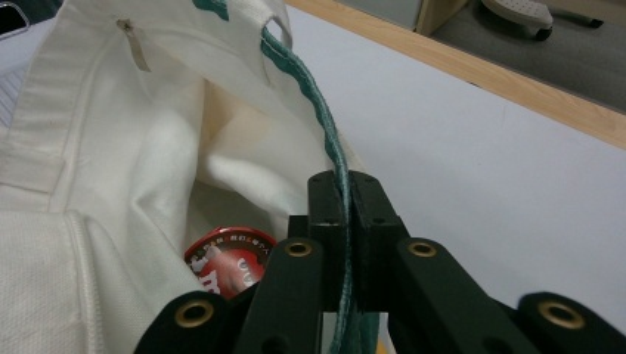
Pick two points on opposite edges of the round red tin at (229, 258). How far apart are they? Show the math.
Actual span ≈ 4.2 cm
Endpoints: (201, 280), (265, 233)
Span in the image = √((265 - 201)² + (280 - 233)²) = 79 px
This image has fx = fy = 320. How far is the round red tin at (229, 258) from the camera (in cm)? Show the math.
Depth = focal length × actual span / span in the image = 320 × 4.2 / 79 = 17.0 cm
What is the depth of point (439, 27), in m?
1.606
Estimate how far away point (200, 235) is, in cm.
25.6
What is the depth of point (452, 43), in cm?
152.1
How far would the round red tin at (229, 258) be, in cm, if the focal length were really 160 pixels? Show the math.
Depth = focal length × actual span / span in the image = 160 × 4.2 / 79 = 8.5 cm
